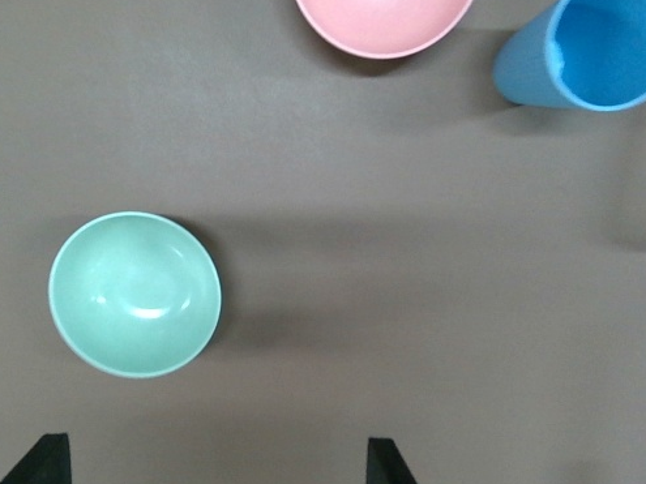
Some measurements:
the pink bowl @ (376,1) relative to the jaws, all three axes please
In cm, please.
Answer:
Right 10.4 cm, then up 23.2 cm, then forward 24.5 cm
